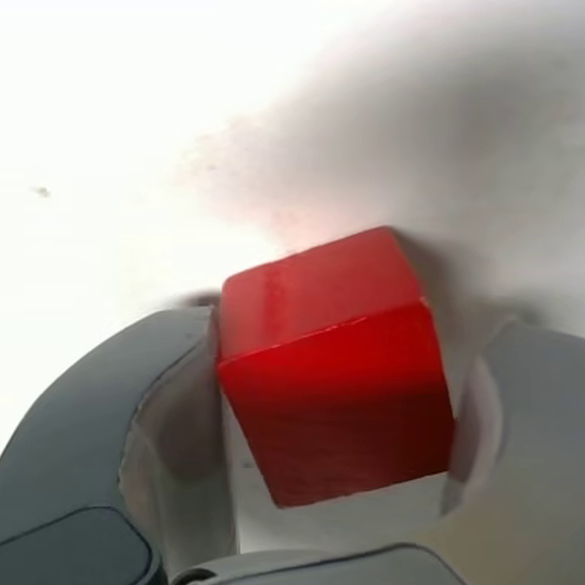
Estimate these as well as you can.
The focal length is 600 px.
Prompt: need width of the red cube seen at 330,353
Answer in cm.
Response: 3.9 cm

